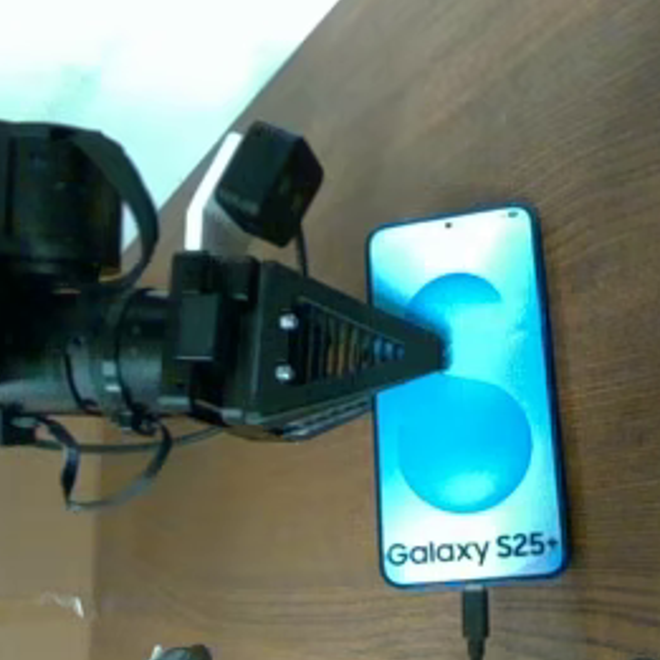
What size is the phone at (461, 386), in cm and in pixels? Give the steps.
Real span ≈ 15.6 cm
Opposite edges: (449, 215), (476, 580)
Span in pixels = √((476 - 449)² + (580 - 215)²) = 366 px
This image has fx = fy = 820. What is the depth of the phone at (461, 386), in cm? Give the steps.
Distance = focal length × real span / span in pixels = 820 × 15.6 / 366 = 35.0 cm
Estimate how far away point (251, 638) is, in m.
0.573
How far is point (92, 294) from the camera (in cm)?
35.4
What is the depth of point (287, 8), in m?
0.579
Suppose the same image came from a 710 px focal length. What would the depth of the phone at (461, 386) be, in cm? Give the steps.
Distance = focal length × real span / span in pixels = 710 × 15.6 / 366 = 30.3 cm
